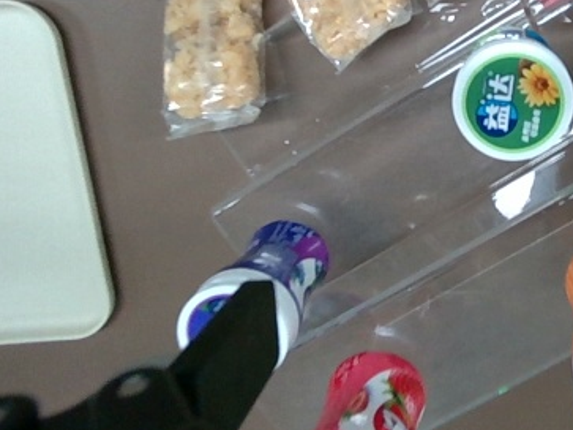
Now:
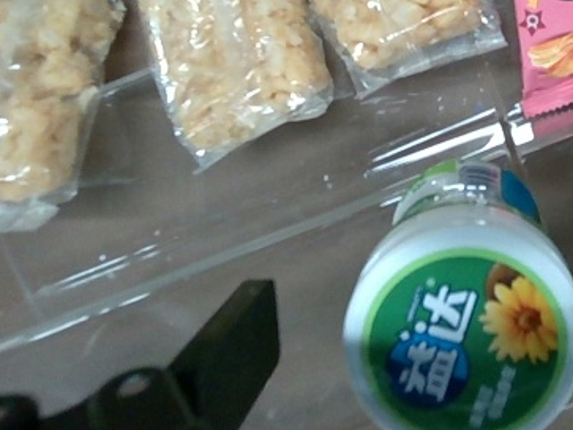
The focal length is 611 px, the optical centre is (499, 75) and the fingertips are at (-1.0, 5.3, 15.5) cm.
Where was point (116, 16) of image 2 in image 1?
out of view
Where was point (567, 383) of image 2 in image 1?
[567, 114]
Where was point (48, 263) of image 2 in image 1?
[255, 150]
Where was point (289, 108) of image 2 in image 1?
[387, 21]
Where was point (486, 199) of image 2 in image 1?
[513, 34]
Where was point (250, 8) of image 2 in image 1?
out of view
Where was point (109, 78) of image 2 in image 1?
[266, 26]
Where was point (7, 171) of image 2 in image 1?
[228, 90]
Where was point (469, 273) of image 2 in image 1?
[508, 66]
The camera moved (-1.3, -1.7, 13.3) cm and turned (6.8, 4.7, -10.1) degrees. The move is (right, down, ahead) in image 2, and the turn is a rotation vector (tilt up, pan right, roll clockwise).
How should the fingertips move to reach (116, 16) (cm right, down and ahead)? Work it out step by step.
Same point in image 1: out of view, so can't triangulate
Depth ≈ 28.2 cm
Right of the camera ≈ -17.9 cm
Down from the camera ≈ -2.7 cm
From the fingertips = (right, down, depth) - fingertips = (-17.9, -2.7, 28.2) - (-1.0, 5.3, 15.5) = (-16.9, -8.0, 12.7) cm
If I closed now, would that point be between the fingertips? no
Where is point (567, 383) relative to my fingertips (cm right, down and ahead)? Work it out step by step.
Same point in image 1: (567, 114)
Lens distortion: small
Corrected for the turn = (567, 114) rotated by (-6.8, -4.7, 10.1) degrees = (503, 194)
Parallax in y = 194 - 383 = -189 px
Pixels from centre = 194 - 75 = 119 px
Depth = (focal length × move down - pixels from centre × move ahead) / parallax = (611 × (-1.7) - 119 × 13.3) / (-189) = (-1038.7 - 1582.7) / (-189) = -2621.4 / (-189) = 13.9 cm
Right of the camera = (x - centre x) × depth / focal length = (567 - 499) × 13.9 / 611 = 1.5 cm
Down from the camera = (y - centre y) × depth / focal length = (383 - 75) × 13.9 / 611 = 7.0 cm
From the fingertips = (right, down, depth) - fingertips = (1.5, 7.0, 13.9) - (-1.0, 5.3, 15.5) = (2.5, 1.7, -1.6) cm
If I closed now, would that point be between the fingertips? maybe
